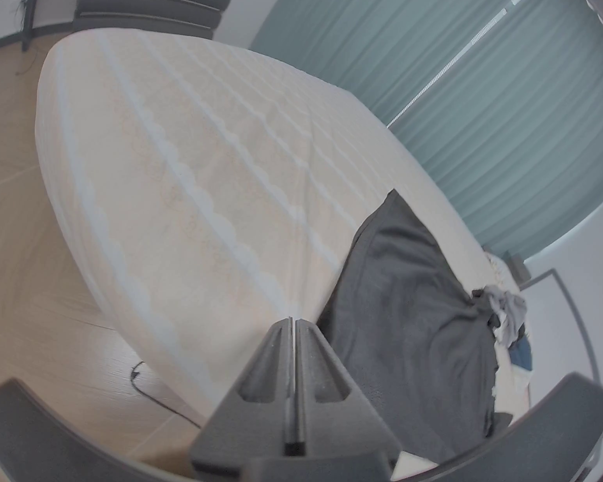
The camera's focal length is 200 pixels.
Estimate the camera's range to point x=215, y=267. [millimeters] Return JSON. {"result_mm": 131}
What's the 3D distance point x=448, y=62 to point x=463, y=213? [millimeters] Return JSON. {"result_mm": 1163}
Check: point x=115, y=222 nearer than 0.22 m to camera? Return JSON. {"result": true}
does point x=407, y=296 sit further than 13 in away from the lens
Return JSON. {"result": false}
